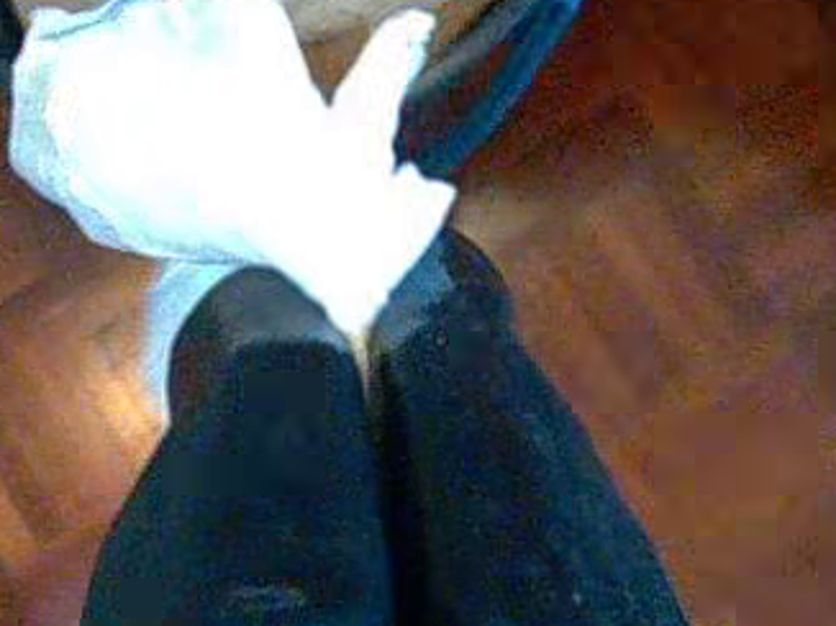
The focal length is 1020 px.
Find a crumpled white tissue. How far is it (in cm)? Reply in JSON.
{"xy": [211, 139], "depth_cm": 8.7}
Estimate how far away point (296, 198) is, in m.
0.09
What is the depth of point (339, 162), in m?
0.09
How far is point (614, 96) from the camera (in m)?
0.67
